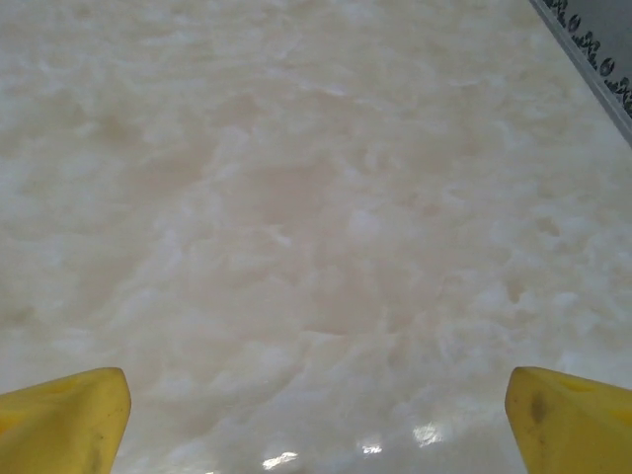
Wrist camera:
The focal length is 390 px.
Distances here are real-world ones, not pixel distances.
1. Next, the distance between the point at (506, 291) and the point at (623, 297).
Roughly 6.4 cm.
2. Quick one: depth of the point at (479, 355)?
Roughly 19.8 cm.
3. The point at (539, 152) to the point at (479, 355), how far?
Roughly 14.6 cm.
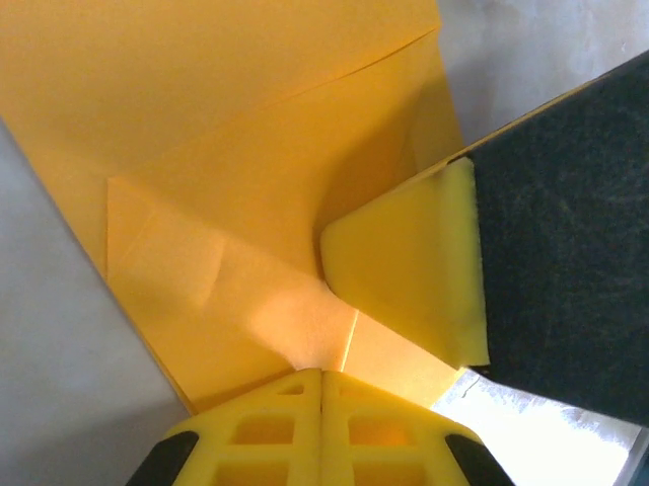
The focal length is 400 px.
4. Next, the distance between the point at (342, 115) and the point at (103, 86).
Roughly 4.9 cm.
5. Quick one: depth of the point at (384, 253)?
Roughly 7.2 cm.
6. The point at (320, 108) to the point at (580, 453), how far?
Roughly 20.3 cm.
